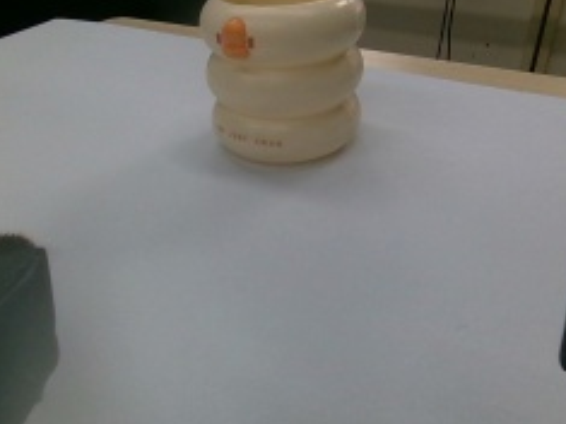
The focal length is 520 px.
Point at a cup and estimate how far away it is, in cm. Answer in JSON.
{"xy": [283, 22], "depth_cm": 29.1}
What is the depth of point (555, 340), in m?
0.219
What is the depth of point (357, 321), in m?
0.234
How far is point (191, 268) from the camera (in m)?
0.271
